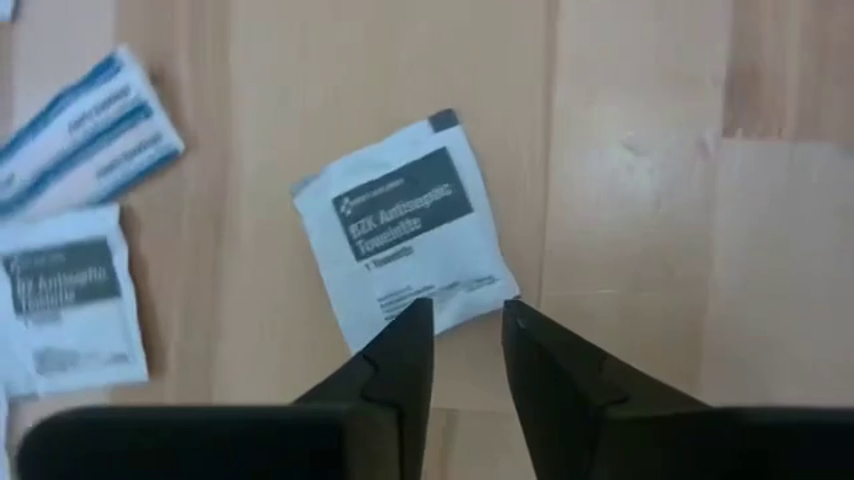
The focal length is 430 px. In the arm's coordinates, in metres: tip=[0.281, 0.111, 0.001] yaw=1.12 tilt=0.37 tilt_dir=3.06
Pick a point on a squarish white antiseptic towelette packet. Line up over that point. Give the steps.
Squarish white antiseptic towelette packet: at (406, 239)
Where the gripper would land: (470, 309)
Error right in the image ≈ -0.018 m
Error up in the image ≈ 0.019 m
Image right, in the arm's axes = (cos(yaw), sin(yaw)) = (cos(1.12), sin(1.12)) = (0.436, 0.900)
Image up, in the arm's axes = (-sin(yaw), cos(yaw)) = (-0.900, 0.436)
Move = error right · image right + error up · image up = -0.018 · (0.436, 0.900) + 0.019 · (-0.900, 0.436) = (-0.025, -0.008) m
Target = tip + move = (0.281, 0.111) + (-0.025, -0.008) = (0.256, 0.103) m
Distance to move = √((-0.025)² + (-0.008)²) = 0.026 m
Already lined up (within 0.02 m)? 0.026 ≥ 0.02, so no
